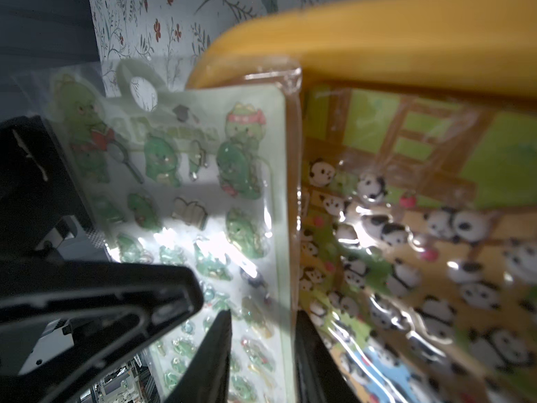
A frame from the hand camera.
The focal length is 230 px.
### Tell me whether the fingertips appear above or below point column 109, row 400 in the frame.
above

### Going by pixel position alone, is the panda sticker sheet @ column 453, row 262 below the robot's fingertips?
no

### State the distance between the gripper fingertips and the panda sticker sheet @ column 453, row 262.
68 millimetres

